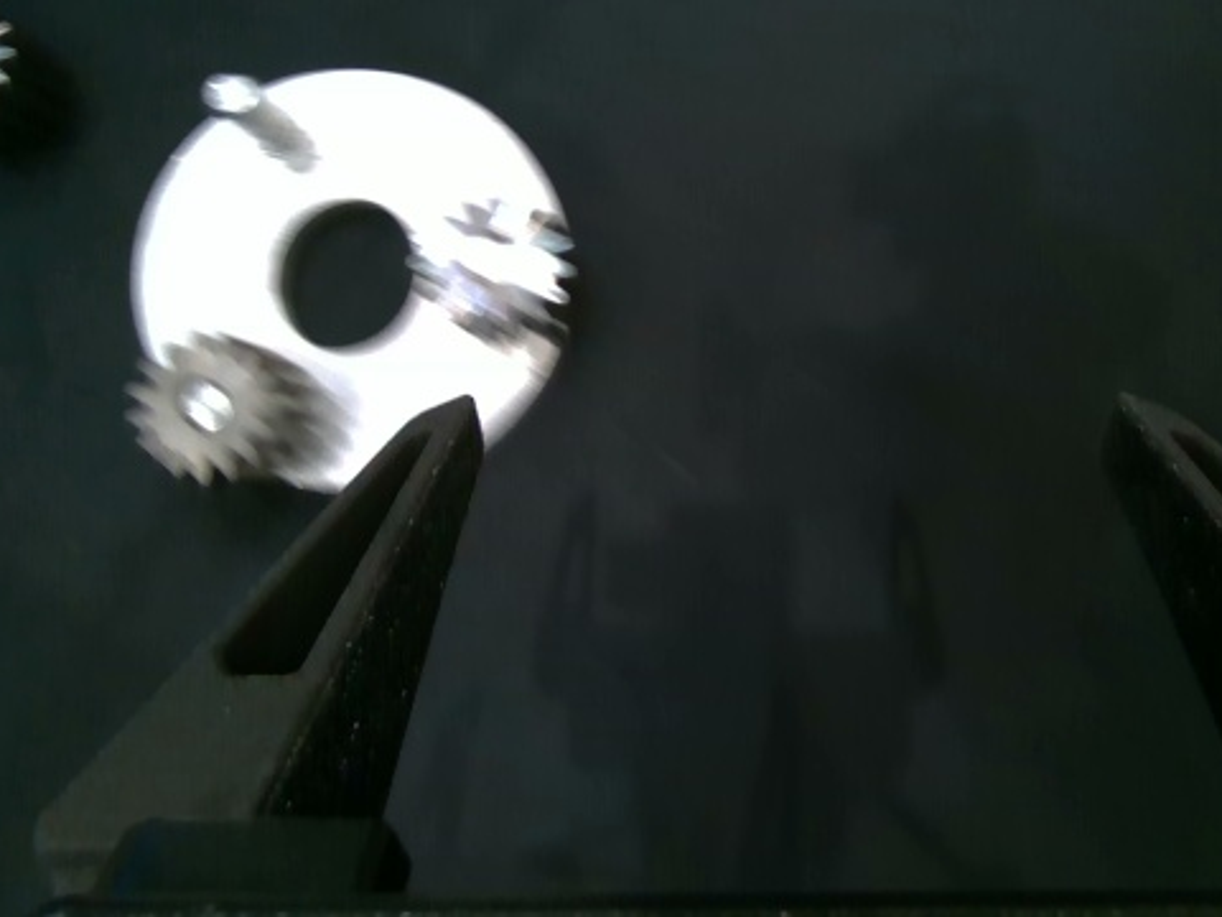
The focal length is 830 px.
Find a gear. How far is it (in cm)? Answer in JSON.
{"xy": [227, 411], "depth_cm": 23.9}
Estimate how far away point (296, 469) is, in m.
0.264
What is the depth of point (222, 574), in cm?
26.8
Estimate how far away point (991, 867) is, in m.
0.263
